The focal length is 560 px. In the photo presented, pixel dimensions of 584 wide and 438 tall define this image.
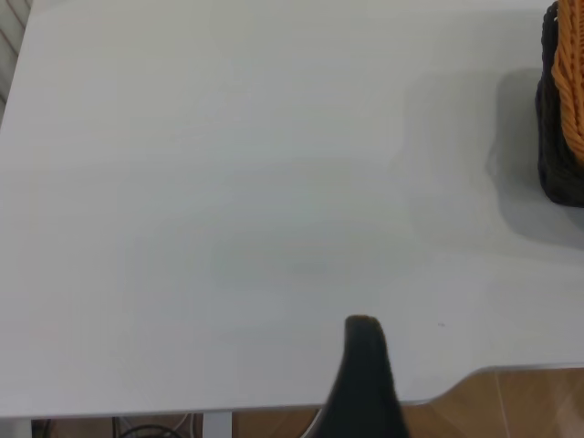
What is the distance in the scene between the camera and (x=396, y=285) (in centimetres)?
49.7

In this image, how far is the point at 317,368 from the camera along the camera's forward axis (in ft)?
1.530

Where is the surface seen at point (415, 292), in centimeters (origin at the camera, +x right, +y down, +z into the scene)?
(10.3, 5.9, 49.3)

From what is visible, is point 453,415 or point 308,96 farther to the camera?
point 453,415

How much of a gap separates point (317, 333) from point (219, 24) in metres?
0.376

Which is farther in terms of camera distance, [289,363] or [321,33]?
[321,33]

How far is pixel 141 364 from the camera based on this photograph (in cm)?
47.0

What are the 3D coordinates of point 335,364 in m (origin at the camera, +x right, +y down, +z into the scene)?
(0.031, 0.116, 0.467)

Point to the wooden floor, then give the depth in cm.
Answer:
(529, 411), 134.4 cm

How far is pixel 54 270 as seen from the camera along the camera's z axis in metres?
0.508

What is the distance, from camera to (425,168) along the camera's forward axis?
549mm

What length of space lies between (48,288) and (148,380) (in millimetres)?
126

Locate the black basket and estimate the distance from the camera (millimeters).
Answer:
(558, 164), 475 millimeters

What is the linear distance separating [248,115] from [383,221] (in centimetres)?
18.2

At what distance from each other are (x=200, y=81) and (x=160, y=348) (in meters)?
0.289

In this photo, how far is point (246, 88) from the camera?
59.8 cm

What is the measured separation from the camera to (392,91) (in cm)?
59.3

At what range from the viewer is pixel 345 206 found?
533 mm

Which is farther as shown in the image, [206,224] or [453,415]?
[453,415]
